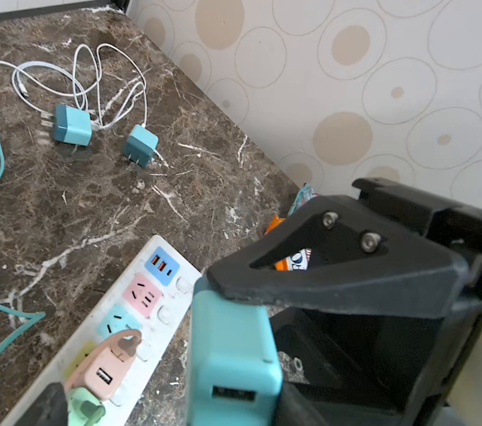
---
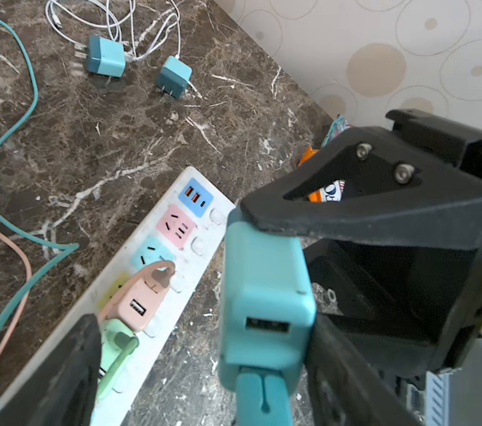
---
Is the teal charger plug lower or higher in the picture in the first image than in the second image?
lower
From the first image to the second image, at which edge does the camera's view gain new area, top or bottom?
bottom
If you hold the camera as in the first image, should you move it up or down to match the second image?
down
